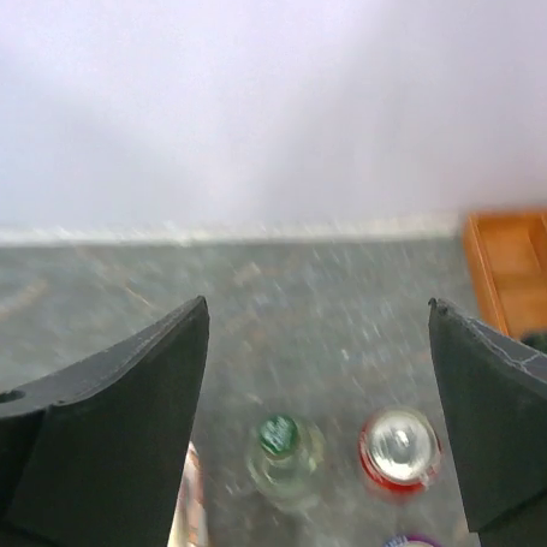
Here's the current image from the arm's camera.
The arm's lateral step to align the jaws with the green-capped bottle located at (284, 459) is 2.4 cm to the left.
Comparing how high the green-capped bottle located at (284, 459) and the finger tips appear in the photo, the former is lower.
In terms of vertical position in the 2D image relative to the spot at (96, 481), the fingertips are further up.
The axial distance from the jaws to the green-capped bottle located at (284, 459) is 1.3 cm.
